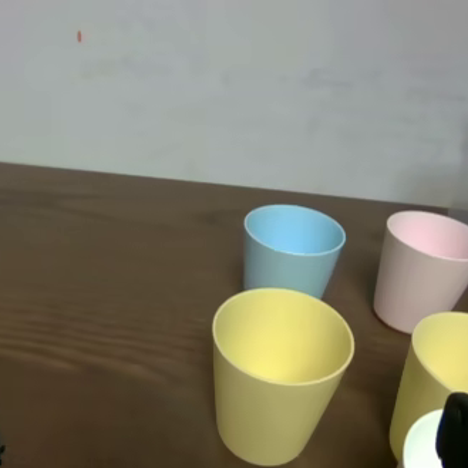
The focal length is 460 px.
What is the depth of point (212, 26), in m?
0.499
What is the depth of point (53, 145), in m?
0.593
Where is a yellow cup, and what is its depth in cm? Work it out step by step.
Pixel: (283, 342)
Opposite edges: (283, 289), (283, 463)
Span in the image = 463 - 289 = 174 px
Real span ≈ 10.0 cm
Depth = focal length * real span / span in the image = 460 * 10.0 / 174 = 26.4 cm
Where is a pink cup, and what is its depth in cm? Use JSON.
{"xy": [435, 241], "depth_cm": 38.1}
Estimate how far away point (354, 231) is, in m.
0.530
